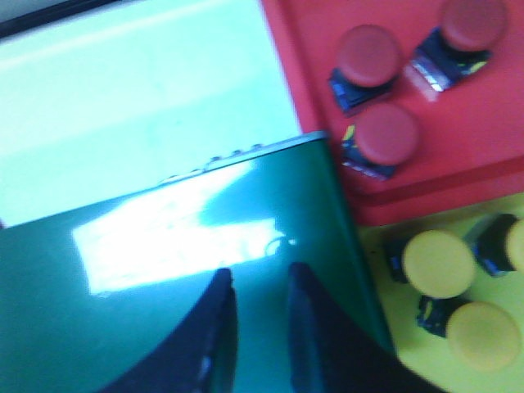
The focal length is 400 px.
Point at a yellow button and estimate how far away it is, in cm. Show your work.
Location: (437, 259)
Endpoints: (439, 230), (439, 297)
Apparent span = 297 − 230 = 67 px
Real span ≈ 3.7 cm
Distance from the camera = focal length × real span ÷ apparent span = 400 × 3.7 ÷ 67 = 22.1 cm
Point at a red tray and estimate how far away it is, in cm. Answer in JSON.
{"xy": [468, 161], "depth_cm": 30.1}
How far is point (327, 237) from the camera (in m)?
0.242
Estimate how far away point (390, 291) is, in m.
0.300
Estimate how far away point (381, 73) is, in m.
0.240
